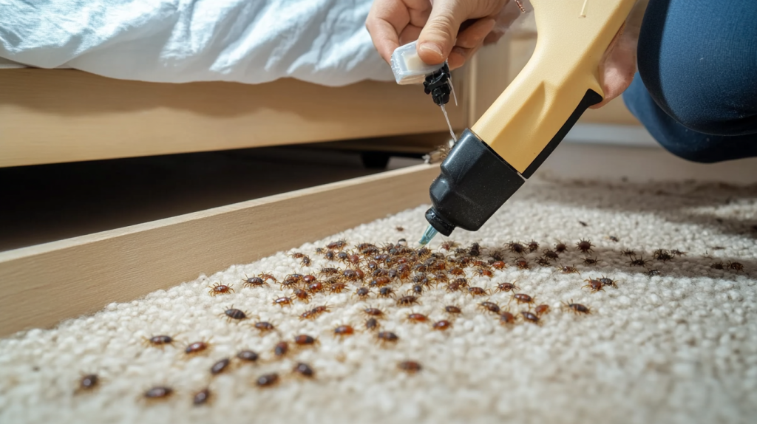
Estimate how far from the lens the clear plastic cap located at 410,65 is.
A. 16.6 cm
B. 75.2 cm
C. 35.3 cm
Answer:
C. 35.3 cm
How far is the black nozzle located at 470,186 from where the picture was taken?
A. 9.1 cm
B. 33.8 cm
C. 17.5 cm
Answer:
B. 33.8 cm
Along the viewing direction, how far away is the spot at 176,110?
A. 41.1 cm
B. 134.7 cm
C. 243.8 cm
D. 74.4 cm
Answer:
A. 41.1 cm
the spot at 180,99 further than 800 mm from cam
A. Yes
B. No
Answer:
B. No
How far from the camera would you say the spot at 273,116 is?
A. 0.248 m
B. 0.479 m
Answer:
B. 0.479 m
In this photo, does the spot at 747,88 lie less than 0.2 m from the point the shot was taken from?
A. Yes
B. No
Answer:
B. No
